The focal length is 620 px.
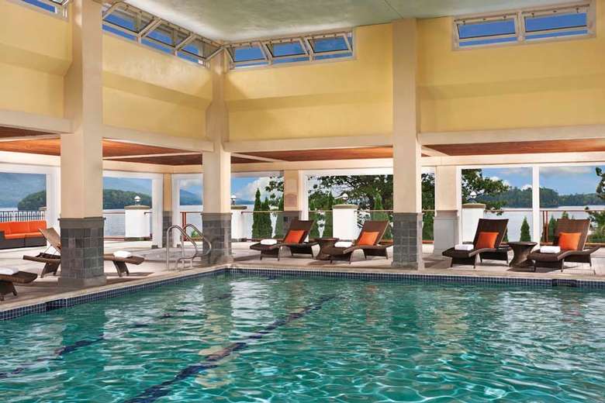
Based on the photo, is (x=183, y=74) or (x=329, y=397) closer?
(x=329, y=397)

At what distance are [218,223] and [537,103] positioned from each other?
7.86 metres

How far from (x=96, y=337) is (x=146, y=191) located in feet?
208

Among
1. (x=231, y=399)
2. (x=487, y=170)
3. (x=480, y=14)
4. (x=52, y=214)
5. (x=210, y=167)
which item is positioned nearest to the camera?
(x=231, y=399)

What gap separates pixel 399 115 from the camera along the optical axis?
528 inches

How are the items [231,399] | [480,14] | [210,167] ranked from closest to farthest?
[231,399] → [480,14] → [210,167]

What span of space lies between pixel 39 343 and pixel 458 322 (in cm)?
547

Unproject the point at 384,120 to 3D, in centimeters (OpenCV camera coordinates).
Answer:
(183, -182, 1391)

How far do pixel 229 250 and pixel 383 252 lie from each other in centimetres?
397

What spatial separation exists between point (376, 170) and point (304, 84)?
614 cm

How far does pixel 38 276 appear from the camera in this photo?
12719 millimetres

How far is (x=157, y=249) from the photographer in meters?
20.2

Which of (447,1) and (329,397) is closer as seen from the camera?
(329,397)

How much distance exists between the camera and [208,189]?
15.5 meters

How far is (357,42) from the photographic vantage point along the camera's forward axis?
546 inches

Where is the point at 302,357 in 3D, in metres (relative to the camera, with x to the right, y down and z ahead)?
(0.00, 1.73, 6.87)

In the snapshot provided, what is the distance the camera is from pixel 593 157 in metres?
16.9

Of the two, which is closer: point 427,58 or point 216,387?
point 216,387

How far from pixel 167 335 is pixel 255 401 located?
111 inches

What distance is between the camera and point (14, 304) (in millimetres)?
9086

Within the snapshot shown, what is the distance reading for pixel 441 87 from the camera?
13.3 metres

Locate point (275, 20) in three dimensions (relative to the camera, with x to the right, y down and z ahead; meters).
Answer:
(-0.56, -3.80, 13.02)

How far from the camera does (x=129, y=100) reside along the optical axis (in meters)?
12.7
